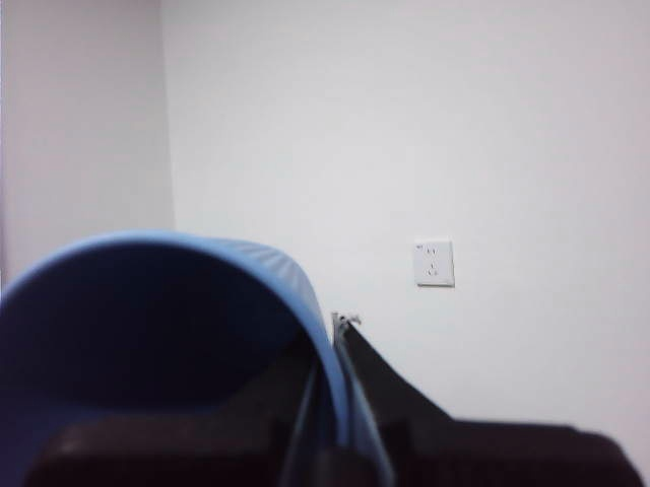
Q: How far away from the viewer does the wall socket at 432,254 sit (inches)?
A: The depth of the wall socket at 432,254 is 36.3 in.
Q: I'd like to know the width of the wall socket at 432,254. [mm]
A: To fit around the wall socket at 432,254, the fingers should spread 80 mm.
